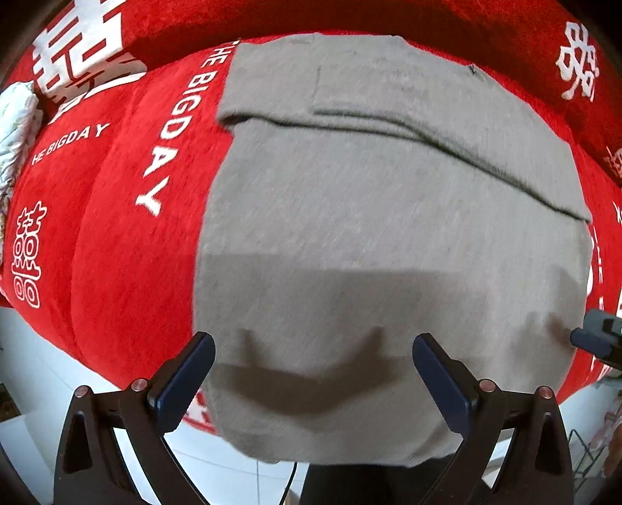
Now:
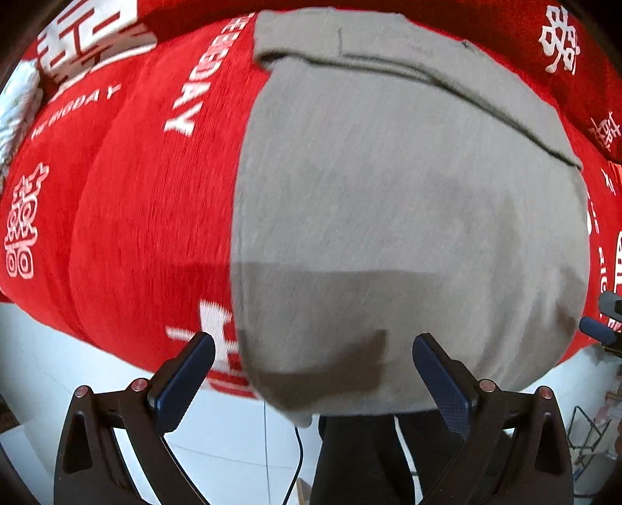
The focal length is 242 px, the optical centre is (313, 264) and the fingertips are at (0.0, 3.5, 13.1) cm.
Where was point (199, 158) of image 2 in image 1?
[164, 245]
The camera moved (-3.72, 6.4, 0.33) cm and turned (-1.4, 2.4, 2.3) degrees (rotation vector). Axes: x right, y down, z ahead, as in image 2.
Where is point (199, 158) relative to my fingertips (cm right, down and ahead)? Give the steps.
Match in image 1: (164, 245)
Lens distortion: too large to triangulate
Estimated depth ≈ 15.5 cm
Right of the camera ≈ -8.6 cm
Down from the camera ≈ -8.0 cm
From the fingertips = (right, down, depth) - fingertips = (-8.6, -8.0, 15.5) - (0.0, 3.5, 13.1) = (-8.6, -11.5, 2.4) cm
Between the fingers? no
